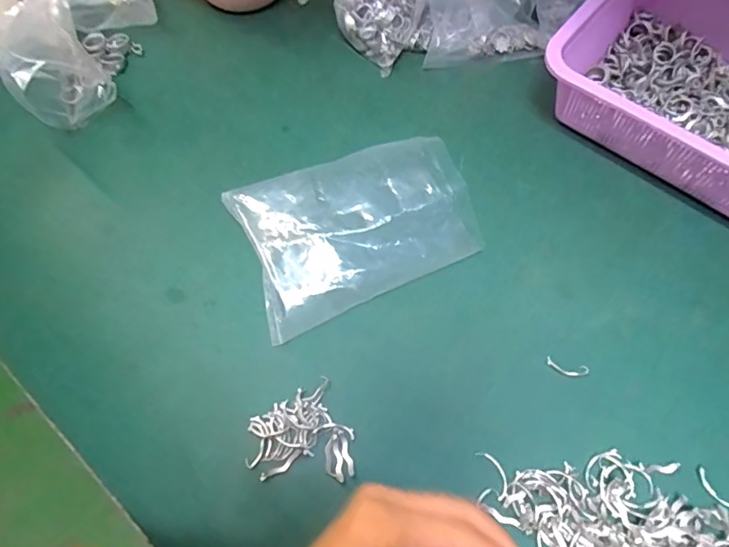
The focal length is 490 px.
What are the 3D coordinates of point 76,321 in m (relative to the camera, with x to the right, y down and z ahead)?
(-0.238, 0.040, 0.407)

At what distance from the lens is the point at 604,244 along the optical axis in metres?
0.439

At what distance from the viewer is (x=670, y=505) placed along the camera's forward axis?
0.344 metres

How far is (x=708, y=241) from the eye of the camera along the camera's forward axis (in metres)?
0.441

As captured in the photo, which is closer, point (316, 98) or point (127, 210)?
point (127, 210)

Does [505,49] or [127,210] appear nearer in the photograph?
[127,210]

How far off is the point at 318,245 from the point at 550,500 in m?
0.252

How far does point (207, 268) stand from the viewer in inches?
16.88

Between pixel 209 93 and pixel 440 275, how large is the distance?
12.18 inches

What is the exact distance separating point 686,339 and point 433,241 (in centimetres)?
22.2

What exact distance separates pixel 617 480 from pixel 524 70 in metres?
0.398

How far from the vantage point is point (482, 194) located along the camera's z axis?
458 millimetres

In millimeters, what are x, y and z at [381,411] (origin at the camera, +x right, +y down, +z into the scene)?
(13, 106, 380)

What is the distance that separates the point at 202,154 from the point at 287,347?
224 millimetres

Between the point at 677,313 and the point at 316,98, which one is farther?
the point at 316,98

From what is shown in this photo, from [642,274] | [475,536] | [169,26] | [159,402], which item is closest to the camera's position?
[475,536]

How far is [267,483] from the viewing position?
0.356m

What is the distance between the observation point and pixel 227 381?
39.3 cm

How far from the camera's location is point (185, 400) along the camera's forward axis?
38.7 cm

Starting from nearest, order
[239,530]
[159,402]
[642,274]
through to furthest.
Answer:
[239,530] → [159,402] → [642,274]

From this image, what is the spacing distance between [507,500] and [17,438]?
1069 millimetres

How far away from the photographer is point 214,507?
350 mm

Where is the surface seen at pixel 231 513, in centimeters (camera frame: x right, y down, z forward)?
(-9.4, 16.9, 34.7)
